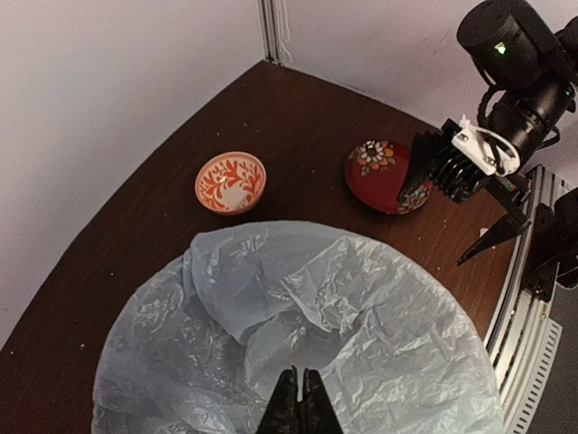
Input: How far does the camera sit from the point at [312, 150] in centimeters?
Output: Approx. 55.7cm
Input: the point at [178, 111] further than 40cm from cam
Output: Yep
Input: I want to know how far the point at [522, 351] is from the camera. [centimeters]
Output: Approx. 36.2cm
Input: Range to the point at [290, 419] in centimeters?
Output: Approx. 6.5cm
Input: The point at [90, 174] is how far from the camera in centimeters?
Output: Approx. 47.8cm
